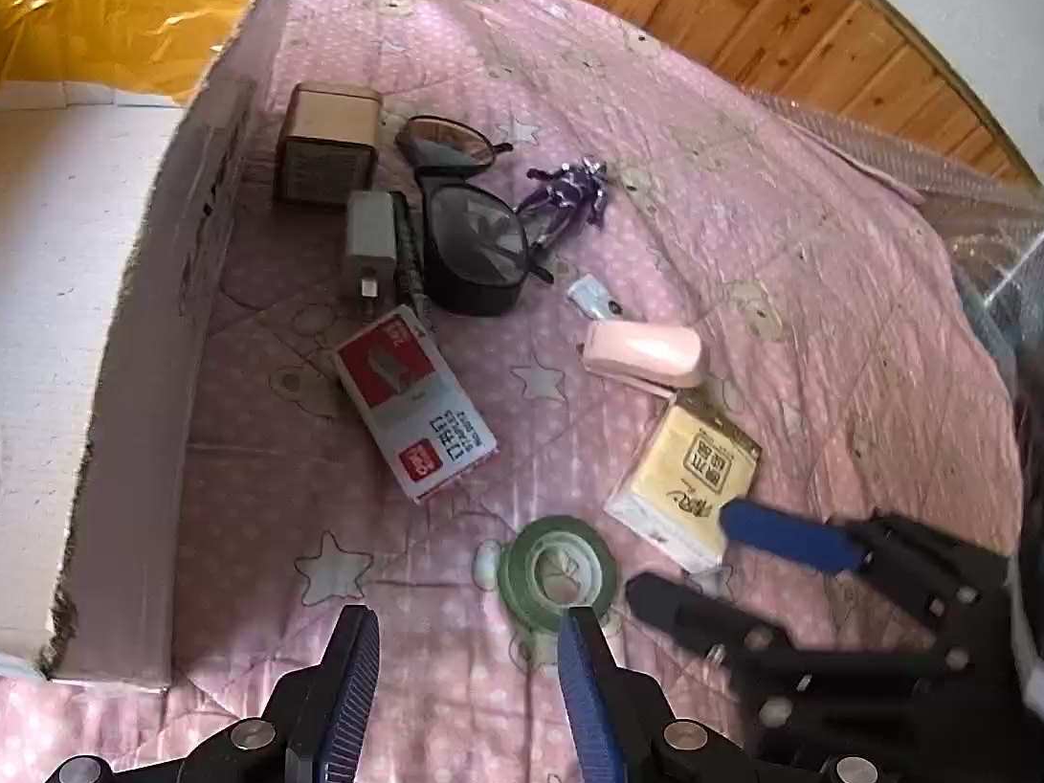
What does the small box at pixel (424, 425) measure across? Reply in plain English.
Measured across, the small box at pixel (424, 425) comes to 1.4 inches.
Estimate the distance from the camera to the small box at pixel (424, 425). Reply in plain English.
From the viewpoint of this photo, the small box at pixel (424, 425) is 8.5 inches away.
In this picture, how far from the camera is the tape roll at pixel (557, 568)? Reply in plain English.
The distance from the camera to the tape roll at pixel (557, 568) is 9.2 inches.
what's the real distance the tape roll at pixel (557, 568) to the small box at pixel (424, 425)
Reply in plain English.
The vector from the tape roll at pixel (557, 568) to the small box at pixel (424, 425) has a length of 3.1 inches.
